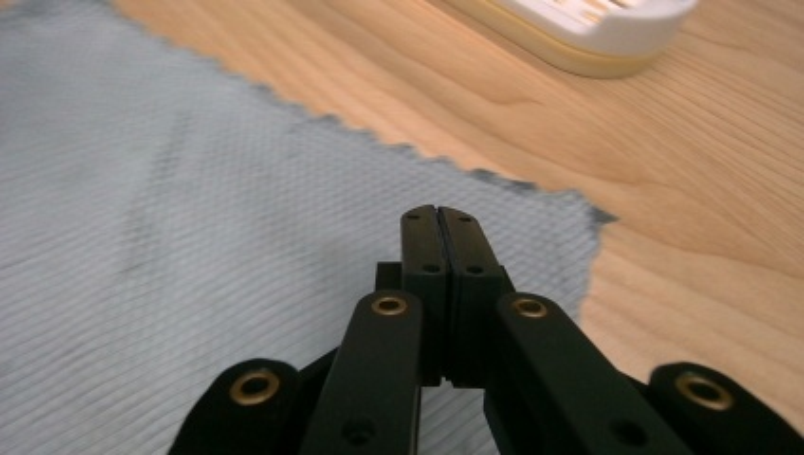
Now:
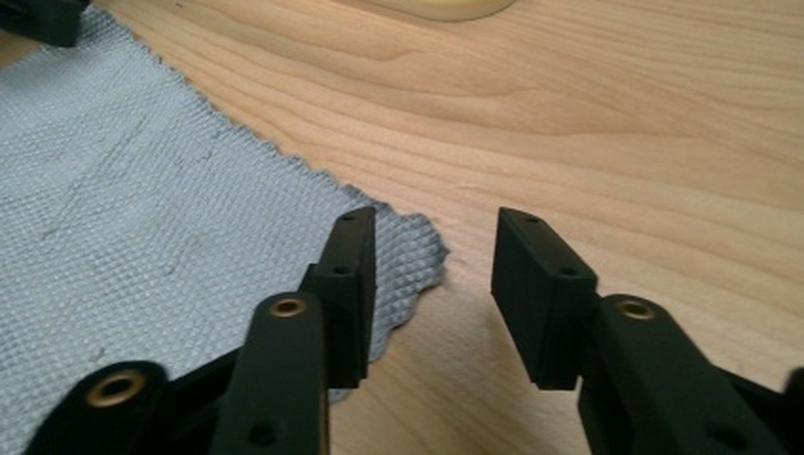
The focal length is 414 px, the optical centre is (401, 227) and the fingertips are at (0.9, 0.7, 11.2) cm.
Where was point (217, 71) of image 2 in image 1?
[301, 65]
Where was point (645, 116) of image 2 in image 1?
[784, 251]
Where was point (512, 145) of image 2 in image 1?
[637, 250]
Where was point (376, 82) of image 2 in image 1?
[488, 130]
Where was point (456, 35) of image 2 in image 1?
[579, 92]
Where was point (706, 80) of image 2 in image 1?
out of view
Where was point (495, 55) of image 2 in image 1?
[623, 131]
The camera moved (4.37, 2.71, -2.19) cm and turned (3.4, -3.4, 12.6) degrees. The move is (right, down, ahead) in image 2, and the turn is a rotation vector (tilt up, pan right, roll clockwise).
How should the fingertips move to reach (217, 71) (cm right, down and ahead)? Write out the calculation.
Same point in image 1: (301, 65)
Lens distortion: small
With the camera's turn undone = (301, 65) rotated by (-3.4, 3.4, -12.6) degrees = (299, 117)
Parallax in x = 299 - 217 = 82 px
Pixels from centre = 299 - 401 = -102 px
Depth = (focal length * move right - pixels from centre * move ahead) / parallax = (414 * 4.37 - (-102) * (-2.19)) / 82 = (1809.18 - 223.38) / 82 = 1585.8 / 82 = 19.3 cm
Right of the camera = (x - centre x) * depth / focal length = (217 - 401) * 19.3 / 414 = -8.6 cm
Down from the camera = (y - centre y) * depth / focal length = (71 - 227) * 19.3 / 414 = -7.3 cm
From the fingertips = (right, down, depth) - fingertips = (-8.6, -7.3, 19.3) - (0.9, 0.7, 11.2) = (-9.5, -8.0, 8.1) cm
Is that point where the fingertips would close? no
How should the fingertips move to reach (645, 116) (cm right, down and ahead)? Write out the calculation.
Same point in image 1: (784, 251)
Lens distortion: small
With the camera's turn undone = (784, 251) rotated by (-3.4, 3.4, -12.6) degrees = (830, 186)
Parallax in x = 830 - 645 = 185 px
Pixels from centre = 830 - 401 = 429 px
Depth = (focal length * move right - pixels from centre * move ahead) / parallax = (414 * 4.37 - 429 * (-2.19)) / 185 = (1809.18 - (-939.51)) / 185 = 2748.69 / 185 = 14.9 cm
Right of the camera = (x - centre x) * depth / focal length = (645 - 401) * 14.9 / 414 = 8.8 cm
Down from the camera = (y - centre y) * depth / focal length = (116 - 227) * 14.9 / 414 = -4.0 cm
From the fingertips = (right, down, depth) - fingertips = (8.8, -4.0, 14.9) - (0.9, 0.7, 11.2) = (7.9, -4.7, 3.7) cm
Is that point where the fingertips would close? no
